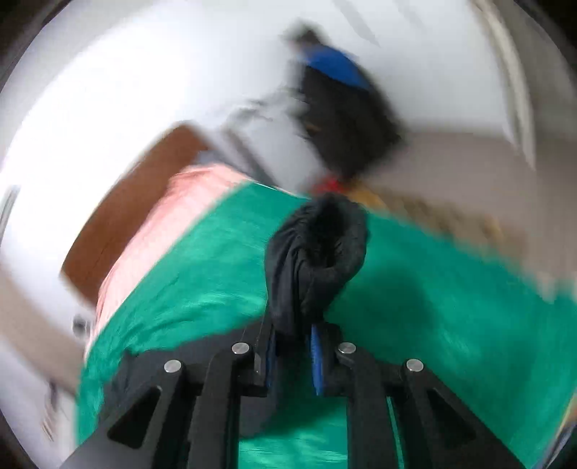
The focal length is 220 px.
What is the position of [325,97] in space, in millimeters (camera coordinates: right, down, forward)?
(250, -1072, 1308)

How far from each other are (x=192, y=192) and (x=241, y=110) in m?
0.988

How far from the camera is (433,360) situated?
0.531 feet

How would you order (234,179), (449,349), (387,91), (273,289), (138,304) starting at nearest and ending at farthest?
(273,289) → (449,349) → (138,304) → (234,179) → (387,91)

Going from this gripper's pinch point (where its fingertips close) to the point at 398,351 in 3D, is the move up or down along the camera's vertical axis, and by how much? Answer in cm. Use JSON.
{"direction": "down", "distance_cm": 6.9}

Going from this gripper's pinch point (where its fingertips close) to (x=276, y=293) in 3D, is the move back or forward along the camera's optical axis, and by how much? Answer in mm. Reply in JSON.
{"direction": "back", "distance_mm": 30}

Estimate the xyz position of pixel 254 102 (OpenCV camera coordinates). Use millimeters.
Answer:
(-350, -1419, 1808)

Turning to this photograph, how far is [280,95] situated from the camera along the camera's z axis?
1.524 meters

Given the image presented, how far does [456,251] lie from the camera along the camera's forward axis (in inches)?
8.63

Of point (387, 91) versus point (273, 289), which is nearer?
point (273, 289)

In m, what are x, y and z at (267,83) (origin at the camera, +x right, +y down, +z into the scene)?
(-0.233, -1.645, 1.764)

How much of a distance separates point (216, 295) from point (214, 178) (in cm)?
119.7

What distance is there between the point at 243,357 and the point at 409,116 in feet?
7.457

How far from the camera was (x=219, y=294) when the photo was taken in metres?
0.442

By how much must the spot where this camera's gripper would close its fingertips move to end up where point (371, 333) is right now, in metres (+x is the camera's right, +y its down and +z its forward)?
(0.088, 0.058, 0.092)

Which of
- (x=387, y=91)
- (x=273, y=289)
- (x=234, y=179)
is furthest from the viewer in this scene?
(x=387, y=91)

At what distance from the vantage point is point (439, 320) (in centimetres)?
18.4

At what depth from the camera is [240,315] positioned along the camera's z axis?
36.3cm

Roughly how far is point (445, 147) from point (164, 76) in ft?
8.152

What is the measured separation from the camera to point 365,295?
0.259 m

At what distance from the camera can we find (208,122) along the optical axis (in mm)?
1706

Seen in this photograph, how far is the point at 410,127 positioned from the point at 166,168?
2.258 m

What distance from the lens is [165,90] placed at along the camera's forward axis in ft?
4.533

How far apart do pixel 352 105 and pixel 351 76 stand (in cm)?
26.4

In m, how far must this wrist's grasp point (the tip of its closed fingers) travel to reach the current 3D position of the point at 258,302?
0.246

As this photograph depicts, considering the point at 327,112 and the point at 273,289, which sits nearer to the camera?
the point at 273,289
